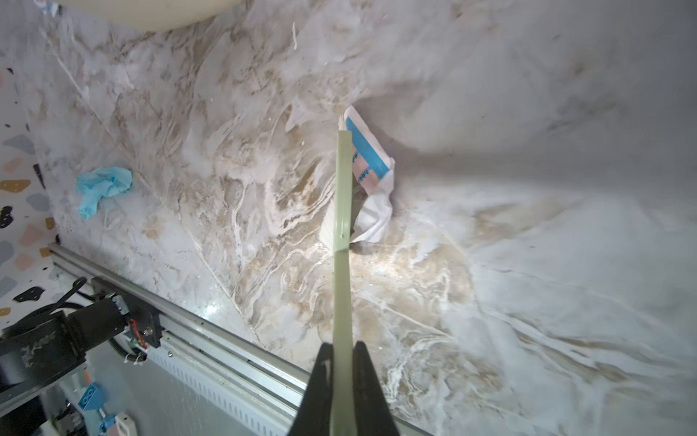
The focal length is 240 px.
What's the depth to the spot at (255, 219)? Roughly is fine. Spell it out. Two hundred fifty-eight millimetres.
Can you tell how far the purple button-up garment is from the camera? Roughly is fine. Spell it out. Not visible.
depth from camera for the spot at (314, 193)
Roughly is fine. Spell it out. Two hundred nineteen millimetres.
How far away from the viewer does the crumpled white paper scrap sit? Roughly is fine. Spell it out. One hundred eighty-eight millimetres.
